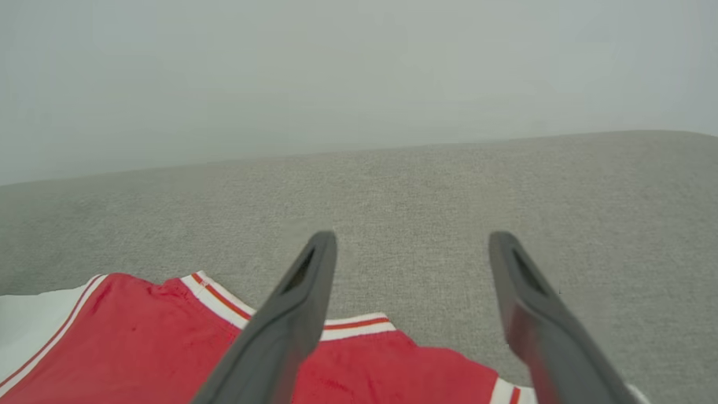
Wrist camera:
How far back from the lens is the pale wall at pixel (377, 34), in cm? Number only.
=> 52.6
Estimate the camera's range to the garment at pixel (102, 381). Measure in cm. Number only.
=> 23.0
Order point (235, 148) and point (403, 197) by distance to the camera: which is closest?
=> point (403, 197)
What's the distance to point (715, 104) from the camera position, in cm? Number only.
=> 50.3
